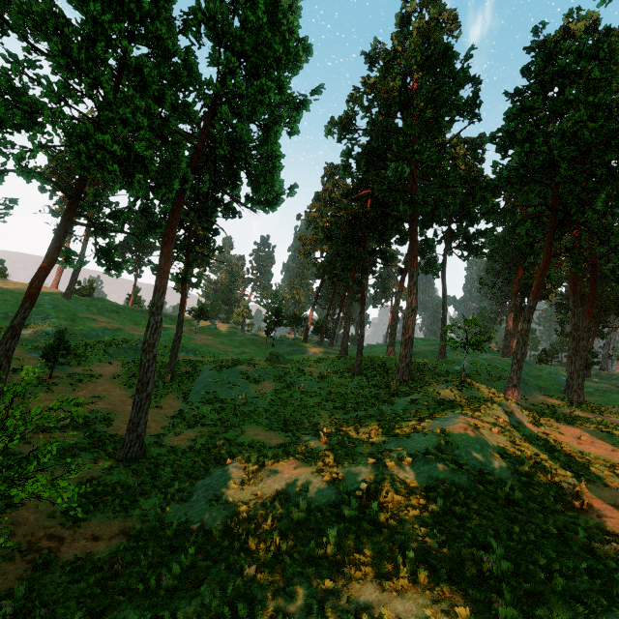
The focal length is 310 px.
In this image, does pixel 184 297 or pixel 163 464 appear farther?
pixel 184 297

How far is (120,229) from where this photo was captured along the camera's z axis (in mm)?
15250

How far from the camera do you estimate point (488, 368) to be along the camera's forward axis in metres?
32.7

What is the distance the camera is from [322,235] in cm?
3438

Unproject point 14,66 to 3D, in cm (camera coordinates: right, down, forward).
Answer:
(-992, -817, 1039)

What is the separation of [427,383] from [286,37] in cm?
2499

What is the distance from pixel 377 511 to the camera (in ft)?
27.9

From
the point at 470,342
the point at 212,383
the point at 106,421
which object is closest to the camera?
the point at 106,421

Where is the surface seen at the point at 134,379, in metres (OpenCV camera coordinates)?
(-14.53, 5.84, 25.77)

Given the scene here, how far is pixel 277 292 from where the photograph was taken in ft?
226

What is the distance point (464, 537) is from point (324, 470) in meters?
5.20

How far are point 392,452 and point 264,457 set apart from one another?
503cm

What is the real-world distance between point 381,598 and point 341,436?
361 inches

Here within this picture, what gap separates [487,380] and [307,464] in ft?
83.1

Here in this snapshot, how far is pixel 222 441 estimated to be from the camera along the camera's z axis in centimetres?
1549

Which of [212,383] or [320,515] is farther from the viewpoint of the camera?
[212,383]

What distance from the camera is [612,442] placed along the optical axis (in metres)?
14.8

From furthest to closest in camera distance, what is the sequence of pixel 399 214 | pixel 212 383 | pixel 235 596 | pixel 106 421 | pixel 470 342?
pixel 399 214, pixel 470 342, pixel 212 383, pixel 106 421, pixel 235 596

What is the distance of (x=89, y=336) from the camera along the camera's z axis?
109 feet

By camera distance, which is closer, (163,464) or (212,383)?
(163,464)

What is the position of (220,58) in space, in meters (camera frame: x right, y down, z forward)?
(-4.30, -12.08, 14.89)

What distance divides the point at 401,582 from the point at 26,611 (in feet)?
26.5

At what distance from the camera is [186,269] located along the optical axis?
27.1m
